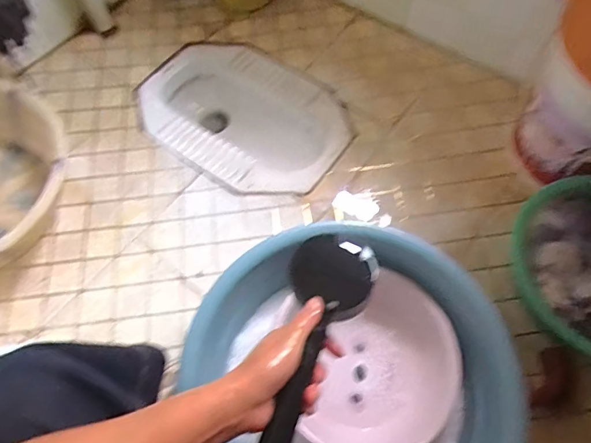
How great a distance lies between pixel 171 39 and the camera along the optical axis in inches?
49.58

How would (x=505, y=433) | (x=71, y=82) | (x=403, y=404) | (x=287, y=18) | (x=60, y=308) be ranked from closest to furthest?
(x=505, y=433), (x=403, y=404), (x=60, y=308), (x=71, y=82), (x=287, y=18)

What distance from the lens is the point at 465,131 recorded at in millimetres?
1058

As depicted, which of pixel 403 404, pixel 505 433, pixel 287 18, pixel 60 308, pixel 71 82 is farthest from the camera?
pixel 287 18

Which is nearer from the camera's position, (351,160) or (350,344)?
(350,344)

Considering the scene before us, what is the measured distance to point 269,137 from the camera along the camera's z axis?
1143mm

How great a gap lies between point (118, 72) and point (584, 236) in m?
1.185

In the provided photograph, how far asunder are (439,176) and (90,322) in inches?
32.75

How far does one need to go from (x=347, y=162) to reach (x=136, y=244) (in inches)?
20.80

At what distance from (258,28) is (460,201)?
30.52 inches

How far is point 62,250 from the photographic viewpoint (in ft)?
3.092

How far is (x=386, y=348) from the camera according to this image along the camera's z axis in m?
0.769

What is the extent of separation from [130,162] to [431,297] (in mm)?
780

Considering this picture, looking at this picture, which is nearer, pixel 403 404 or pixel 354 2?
pixel 403 404

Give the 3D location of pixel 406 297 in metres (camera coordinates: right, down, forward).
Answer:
(0.208, 0.143, 0.792)

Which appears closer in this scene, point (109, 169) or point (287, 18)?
point (109, 169)

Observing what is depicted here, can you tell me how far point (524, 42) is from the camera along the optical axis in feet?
3.530

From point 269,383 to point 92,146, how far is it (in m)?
0.920

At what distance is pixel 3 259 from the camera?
86.5cm

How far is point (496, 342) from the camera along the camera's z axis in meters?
0.623

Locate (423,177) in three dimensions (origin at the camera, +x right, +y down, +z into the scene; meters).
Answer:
(0.309, -0.106, 1.012)

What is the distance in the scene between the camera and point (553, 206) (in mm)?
812

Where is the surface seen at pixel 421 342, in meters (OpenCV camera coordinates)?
(0.229, 0.220, 0.765)
